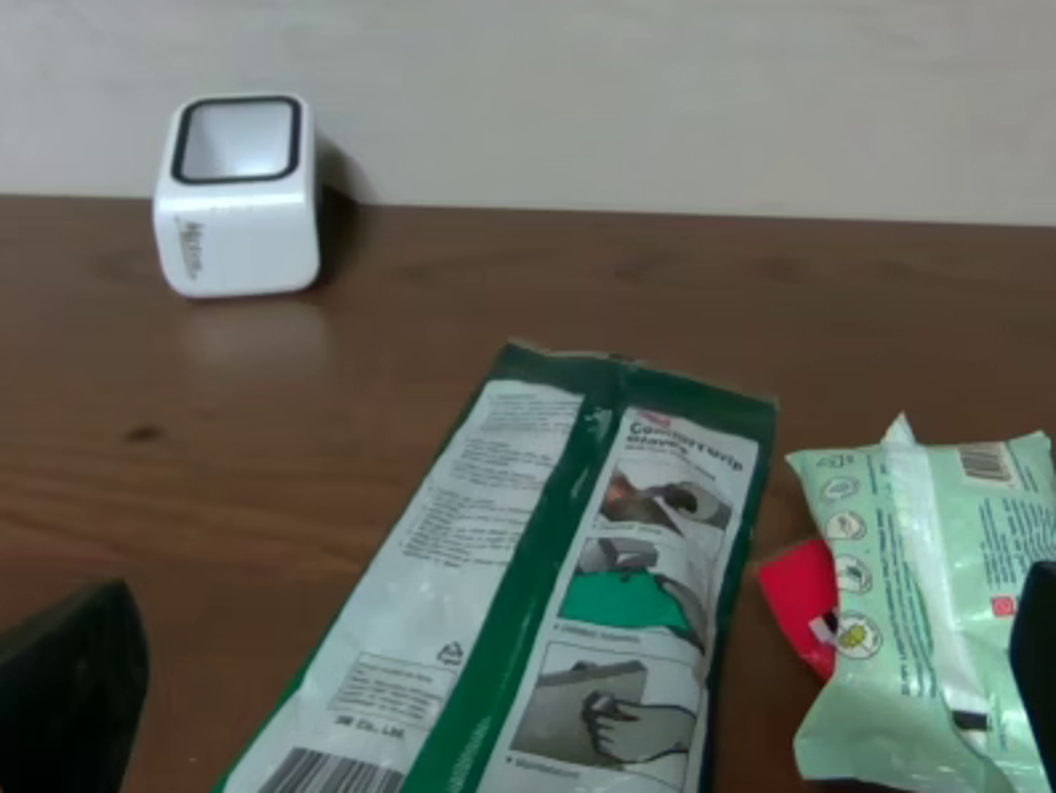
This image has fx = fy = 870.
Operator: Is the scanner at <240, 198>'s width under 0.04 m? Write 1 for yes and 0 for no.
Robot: 0
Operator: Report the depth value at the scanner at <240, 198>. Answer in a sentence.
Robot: The scanner at <240, 198> sits 0.465 m from the camera.
